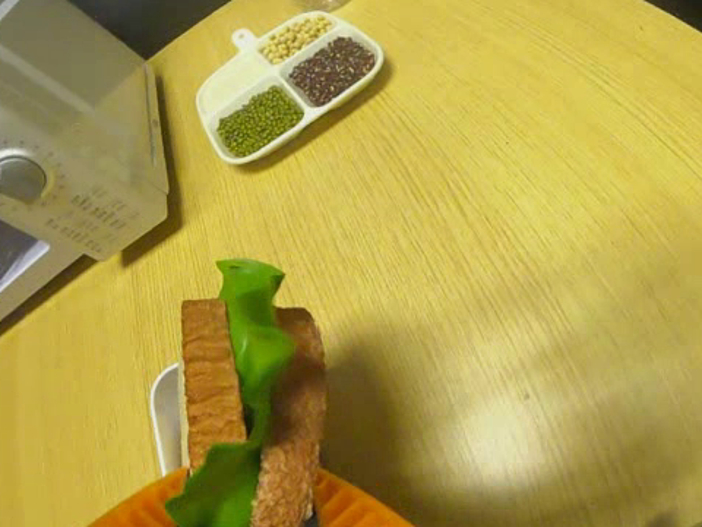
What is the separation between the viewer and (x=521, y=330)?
0.21 m

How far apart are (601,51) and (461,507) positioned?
31.3cm

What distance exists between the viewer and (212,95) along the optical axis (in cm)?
38.4

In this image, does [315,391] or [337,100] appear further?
[337,100]

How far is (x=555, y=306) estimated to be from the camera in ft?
0.68

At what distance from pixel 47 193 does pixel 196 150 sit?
0.482ft

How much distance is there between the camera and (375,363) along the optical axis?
234 millimetres

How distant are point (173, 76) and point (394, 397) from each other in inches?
18.35

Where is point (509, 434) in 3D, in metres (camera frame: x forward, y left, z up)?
(0.190, -0.076, -0.084)

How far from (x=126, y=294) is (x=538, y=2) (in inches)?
16.99

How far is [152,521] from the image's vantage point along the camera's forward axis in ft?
0.30

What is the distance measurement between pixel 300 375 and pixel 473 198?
0.17 m

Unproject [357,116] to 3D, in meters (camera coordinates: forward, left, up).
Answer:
(0.317, -0.009, 0.117)

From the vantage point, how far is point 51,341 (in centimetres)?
36.6

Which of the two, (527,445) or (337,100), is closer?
(527,445)

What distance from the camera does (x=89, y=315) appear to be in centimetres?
35.6

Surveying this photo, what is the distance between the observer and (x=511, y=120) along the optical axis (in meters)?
0.26

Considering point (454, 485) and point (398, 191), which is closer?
point (454, 485)

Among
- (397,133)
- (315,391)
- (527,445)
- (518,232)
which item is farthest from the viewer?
(397,133)

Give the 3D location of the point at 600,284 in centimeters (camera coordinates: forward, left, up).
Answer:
(20.2, -12.2, -1.0)

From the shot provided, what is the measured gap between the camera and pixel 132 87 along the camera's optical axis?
396mm

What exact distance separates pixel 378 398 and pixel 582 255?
5.11 inches

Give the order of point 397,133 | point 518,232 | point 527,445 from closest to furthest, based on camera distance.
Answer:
point 527,445
point 518,232
point 397,133
